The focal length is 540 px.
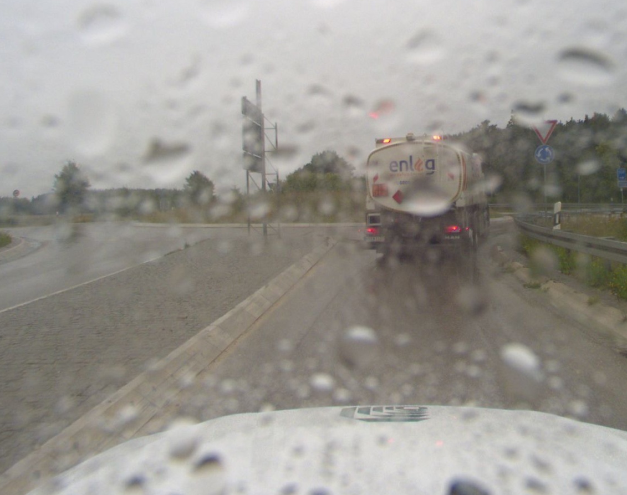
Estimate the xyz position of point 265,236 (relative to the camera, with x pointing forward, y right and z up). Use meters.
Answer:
(16.33, -1.35, 0.36)

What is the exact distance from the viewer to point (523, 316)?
22.2ft

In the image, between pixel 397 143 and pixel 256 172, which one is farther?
pixel 256 172

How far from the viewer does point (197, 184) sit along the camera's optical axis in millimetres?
62293

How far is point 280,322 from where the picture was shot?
22.9 feet

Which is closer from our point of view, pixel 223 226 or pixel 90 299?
pixel 90 299

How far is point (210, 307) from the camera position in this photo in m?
7.26

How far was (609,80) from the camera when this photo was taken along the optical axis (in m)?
14.9

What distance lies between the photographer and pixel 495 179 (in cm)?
1195

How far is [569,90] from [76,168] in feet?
168

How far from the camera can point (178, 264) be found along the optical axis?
12086mm

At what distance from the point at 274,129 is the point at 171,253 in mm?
5620

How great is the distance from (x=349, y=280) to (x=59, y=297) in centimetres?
628

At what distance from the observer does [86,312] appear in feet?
23.1

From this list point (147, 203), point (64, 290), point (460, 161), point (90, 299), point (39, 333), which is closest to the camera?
point (39, 333)

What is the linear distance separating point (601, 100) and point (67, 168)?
5236 cm

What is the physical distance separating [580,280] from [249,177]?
10.3m

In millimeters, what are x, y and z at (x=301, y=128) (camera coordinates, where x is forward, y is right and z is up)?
(12775, -244, 2831)

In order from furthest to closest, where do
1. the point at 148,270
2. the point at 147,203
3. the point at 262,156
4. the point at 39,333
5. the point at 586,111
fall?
the point at 147,203 → the point at 262,156 → the point at 586,111 → the point at 148,270 → the point at 39,333

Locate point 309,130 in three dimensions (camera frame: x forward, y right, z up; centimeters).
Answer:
(1281, -6, 279)

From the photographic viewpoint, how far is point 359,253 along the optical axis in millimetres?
13011

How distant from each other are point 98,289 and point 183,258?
422 cm
